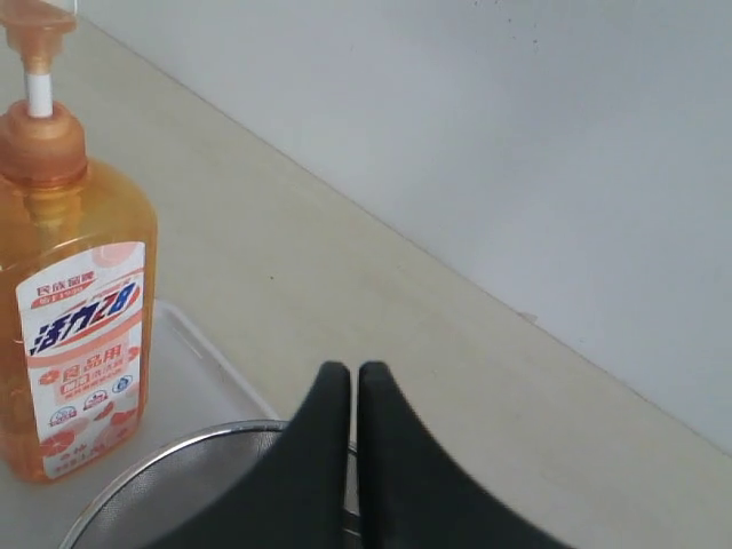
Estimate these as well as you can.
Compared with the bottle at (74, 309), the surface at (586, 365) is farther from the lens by 330mm.
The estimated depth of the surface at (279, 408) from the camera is 463mm.
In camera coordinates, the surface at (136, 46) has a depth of 880mm.
